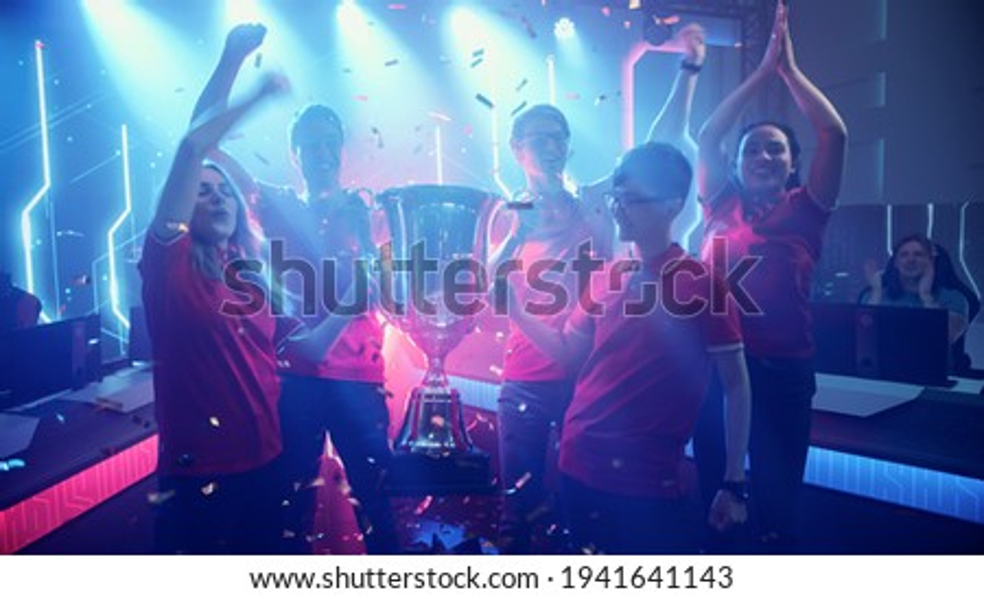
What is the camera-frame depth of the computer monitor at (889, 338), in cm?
152.3
